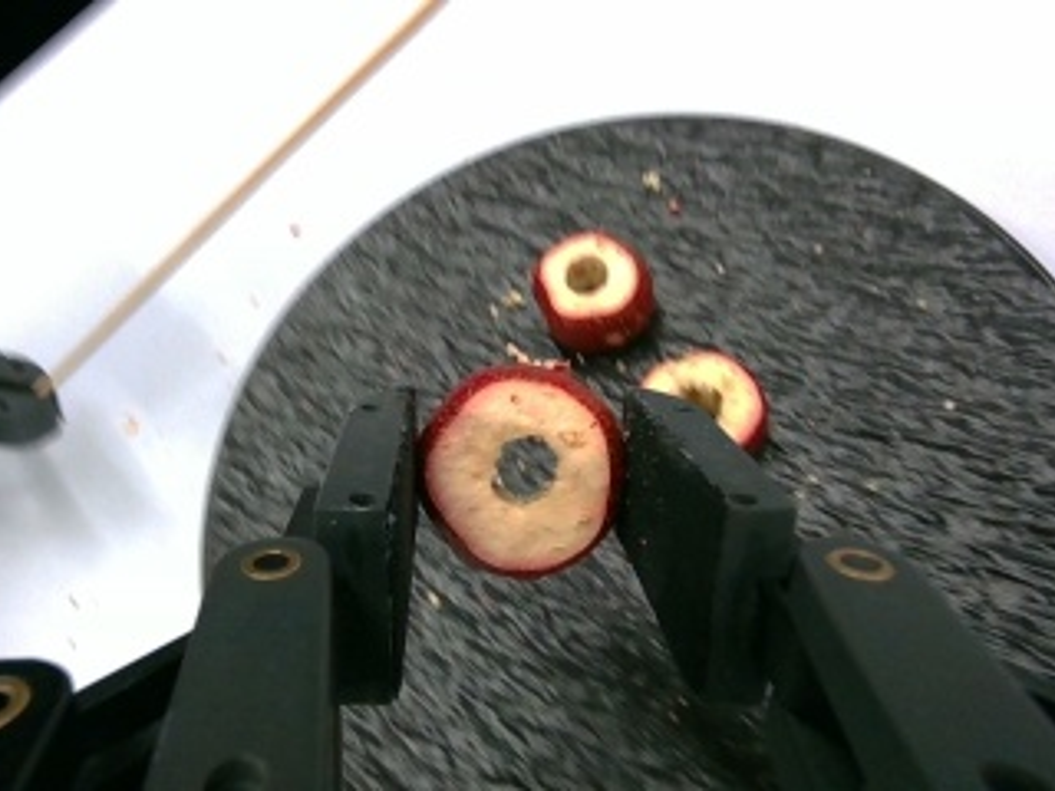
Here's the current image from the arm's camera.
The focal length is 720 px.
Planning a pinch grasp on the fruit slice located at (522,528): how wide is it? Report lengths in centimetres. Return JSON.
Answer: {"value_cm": 2.3}
